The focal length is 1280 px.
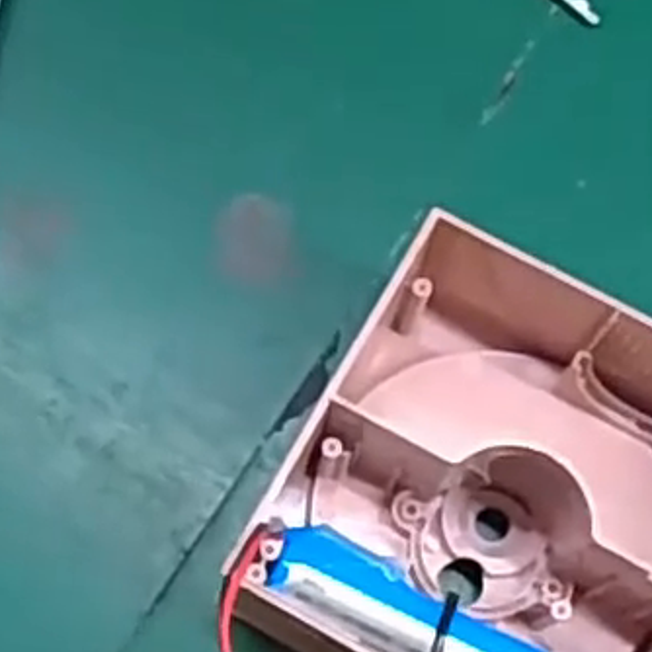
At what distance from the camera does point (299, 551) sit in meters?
0.30

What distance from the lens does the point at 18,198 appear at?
1.148 ft

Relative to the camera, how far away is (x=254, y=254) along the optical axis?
0.35 m

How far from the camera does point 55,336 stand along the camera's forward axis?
1.107ft

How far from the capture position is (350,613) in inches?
11.55

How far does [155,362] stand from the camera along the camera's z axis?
33.8 cm

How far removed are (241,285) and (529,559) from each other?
105 mm

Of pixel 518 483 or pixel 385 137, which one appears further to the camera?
pixel 385 137

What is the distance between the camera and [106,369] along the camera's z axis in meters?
0.34

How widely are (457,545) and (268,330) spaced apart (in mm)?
77

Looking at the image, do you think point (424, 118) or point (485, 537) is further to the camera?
point (424, 118)

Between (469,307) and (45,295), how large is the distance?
112 millimetres

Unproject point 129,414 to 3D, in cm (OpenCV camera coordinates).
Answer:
(-5.1, 2.3, 33.2)

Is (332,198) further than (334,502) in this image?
Yes

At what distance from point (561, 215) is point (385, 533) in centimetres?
10.6

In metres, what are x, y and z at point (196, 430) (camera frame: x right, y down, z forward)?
(-0.034, 0.027, 0.333)

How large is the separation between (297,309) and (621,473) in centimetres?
9.4

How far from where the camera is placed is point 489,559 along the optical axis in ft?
1.04

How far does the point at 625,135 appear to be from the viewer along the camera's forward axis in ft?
1.22

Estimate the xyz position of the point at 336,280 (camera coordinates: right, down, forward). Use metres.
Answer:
(0.003, -0.012, 0.350)

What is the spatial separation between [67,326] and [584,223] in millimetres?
144
